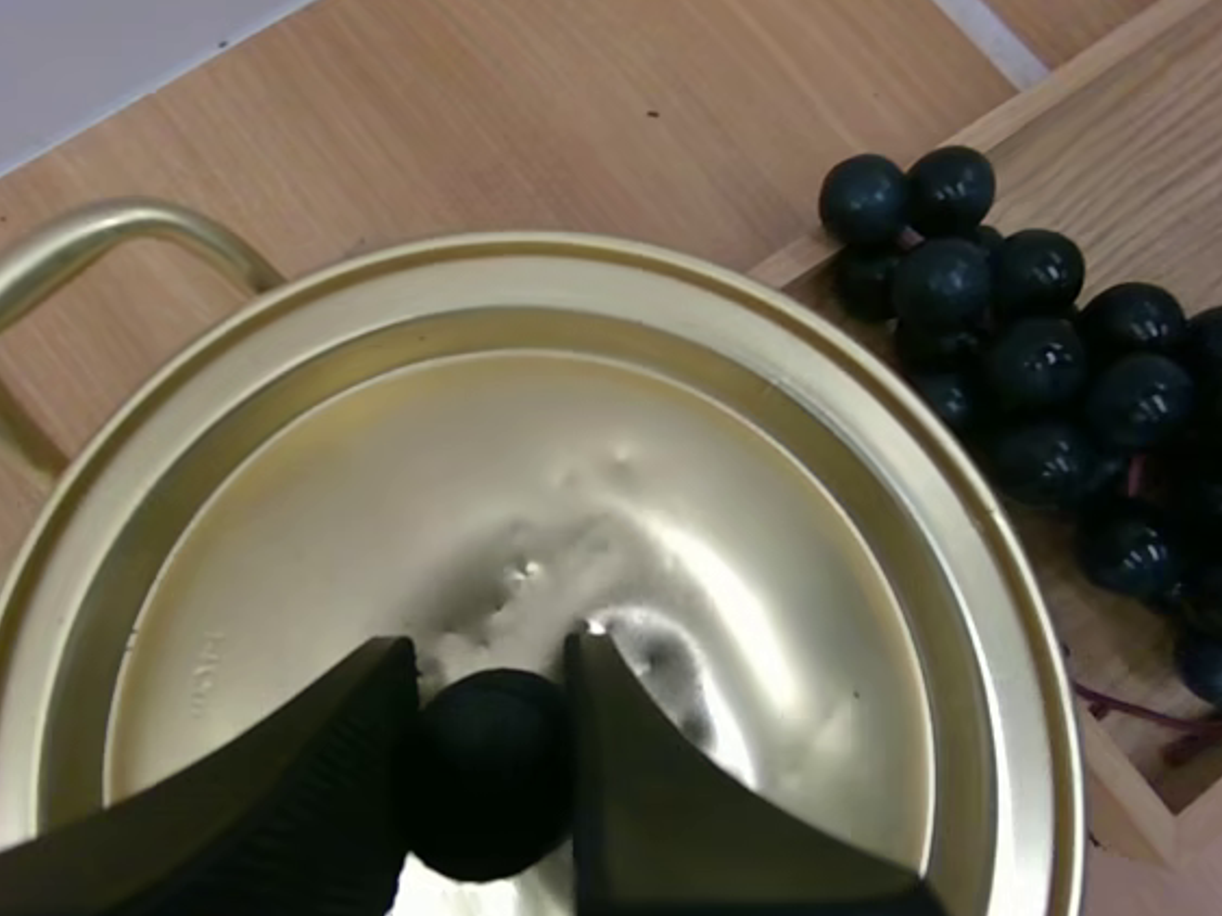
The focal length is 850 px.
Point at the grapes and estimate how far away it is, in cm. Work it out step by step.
Location: (1092, 422)
Endpoints: (1099, 441), (1175, 366)
Apparent size = sqrt((1175 - 1099)^2 + (441 - 366)^2) = 107 px
True size ≈ 2.1 cm
Depth = focal length * true size / apparent size = 850 * 2.1 / 107 = 16.7 cm
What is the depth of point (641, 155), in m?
0.24
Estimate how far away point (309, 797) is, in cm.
8.4
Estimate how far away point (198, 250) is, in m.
0.14
